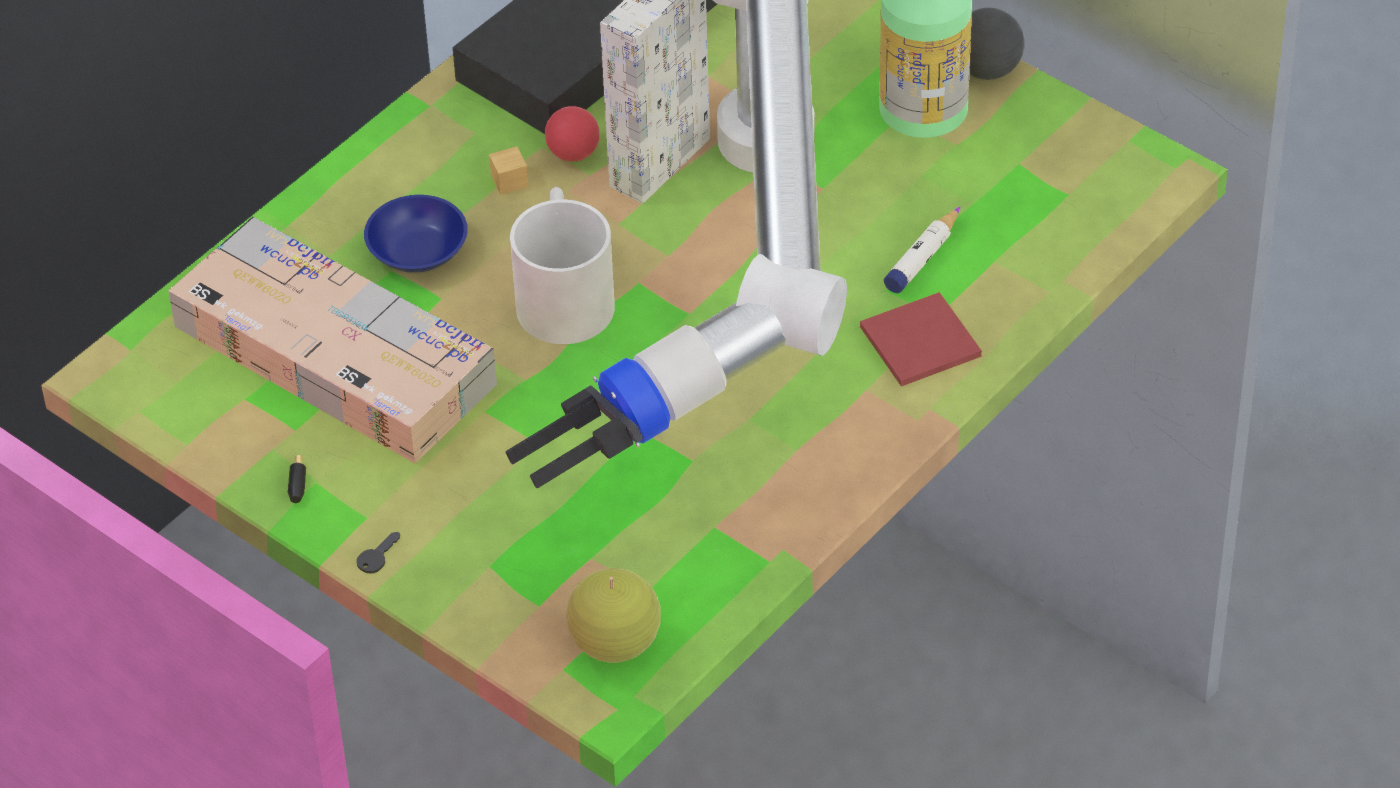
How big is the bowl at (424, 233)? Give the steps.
Physical size ≈ 7.8 cm
Endpoints: (364, 233), (466, 233)
Apparent size = 466 - 364 = 102 px
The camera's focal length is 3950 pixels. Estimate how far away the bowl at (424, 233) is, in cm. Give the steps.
Distance from the camera = focal length * physical size / apparent size = 3950 * 7.8 / 102 = 302.1 cm
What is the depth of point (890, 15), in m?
3.016
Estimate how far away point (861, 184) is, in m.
3.059
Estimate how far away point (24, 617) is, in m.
2.514
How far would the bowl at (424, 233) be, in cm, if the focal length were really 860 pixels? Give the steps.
Distance from the camera = focal length * physical size / apparent size = 860 * 7.8 / 102 = 65.8 cm
